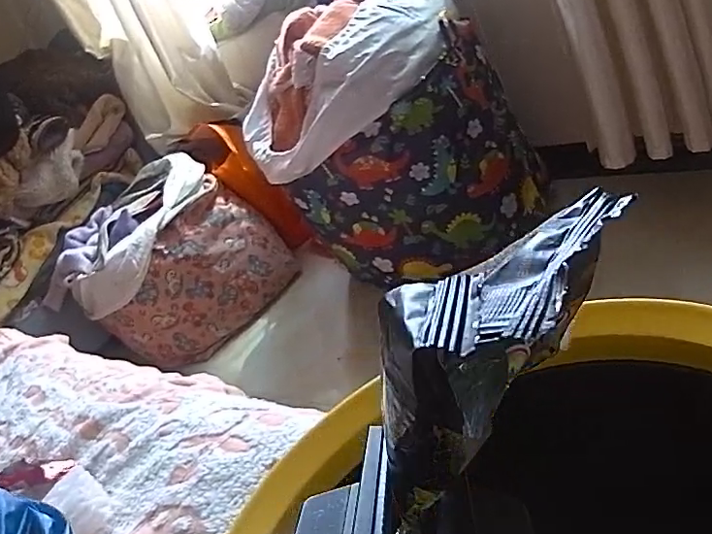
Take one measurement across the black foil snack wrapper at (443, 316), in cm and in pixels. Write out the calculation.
Physical size ≈ 2.1 cm
Opposite edges: (402, 285), (518, 373)
Size in pixels = √((518 − 402)² + (373 − 285)²) = 146 px
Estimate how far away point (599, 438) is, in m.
0.265
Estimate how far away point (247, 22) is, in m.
1.541
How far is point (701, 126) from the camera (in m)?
1.037
